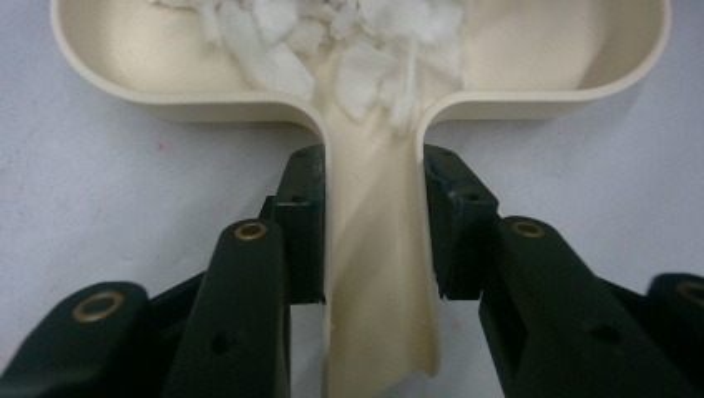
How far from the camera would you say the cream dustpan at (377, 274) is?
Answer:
Approximately 93 millimeters.
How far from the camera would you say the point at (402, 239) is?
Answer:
Approximately 94 millimeters.
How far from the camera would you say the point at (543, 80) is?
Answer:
Approximately 109 millimeters.
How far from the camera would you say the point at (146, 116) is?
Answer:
Approximately 120 millimeters.
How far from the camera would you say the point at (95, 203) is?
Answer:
Approximately 116 millimeters.
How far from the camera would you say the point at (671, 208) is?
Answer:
Approximately 122 millimeters.
